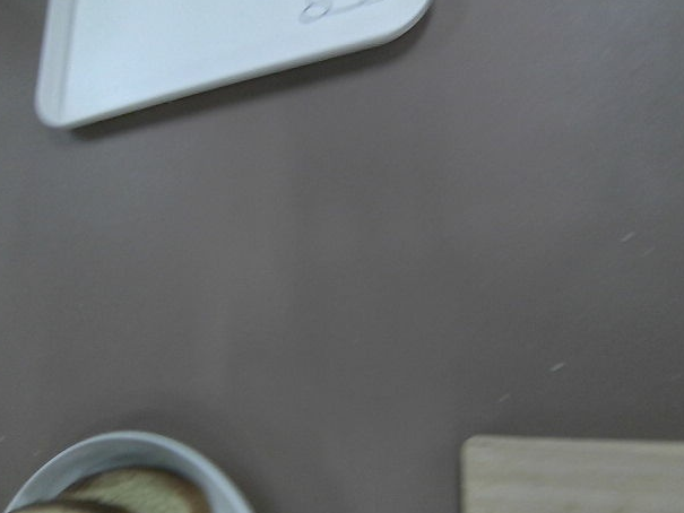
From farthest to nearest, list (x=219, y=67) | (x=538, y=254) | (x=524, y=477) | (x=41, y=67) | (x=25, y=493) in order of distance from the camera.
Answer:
(x=41, y=67)
(x=219, y=67)
(x=25, y=493)
(x=538, y=254)
(x=524, y=477)

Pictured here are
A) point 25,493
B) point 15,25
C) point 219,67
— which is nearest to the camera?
point 25,493

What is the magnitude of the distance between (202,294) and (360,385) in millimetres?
117

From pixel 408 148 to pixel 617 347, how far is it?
0.151m

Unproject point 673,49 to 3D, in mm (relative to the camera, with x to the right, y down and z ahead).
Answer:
(169, -106, 263)

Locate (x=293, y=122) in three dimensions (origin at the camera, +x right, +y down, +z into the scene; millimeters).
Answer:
(-31, -86, 334)

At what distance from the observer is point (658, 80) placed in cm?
26.3

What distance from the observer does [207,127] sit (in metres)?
0.358

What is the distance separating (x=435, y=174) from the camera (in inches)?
11.55

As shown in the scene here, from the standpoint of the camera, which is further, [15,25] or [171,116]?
[15,25]

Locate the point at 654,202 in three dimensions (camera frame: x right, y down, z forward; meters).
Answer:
(0.151, -0.026, 0.252)

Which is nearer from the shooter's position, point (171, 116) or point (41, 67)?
point (171, 116)

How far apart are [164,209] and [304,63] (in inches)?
5.30

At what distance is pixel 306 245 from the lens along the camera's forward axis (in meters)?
0.312

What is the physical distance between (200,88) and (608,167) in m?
0.262

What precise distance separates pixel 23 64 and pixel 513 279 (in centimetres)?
43.6

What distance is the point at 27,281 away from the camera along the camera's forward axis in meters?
0.384

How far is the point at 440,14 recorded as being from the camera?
0.314m

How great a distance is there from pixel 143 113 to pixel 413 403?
0.280 meters

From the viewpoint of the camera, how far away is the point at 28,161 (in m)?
0.414

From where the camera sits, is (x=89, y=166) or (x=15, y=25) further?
(x=15, y=25)

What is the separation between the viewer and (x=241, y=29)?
1.200 feet

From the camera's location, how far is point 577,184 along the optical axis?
26.6 cm
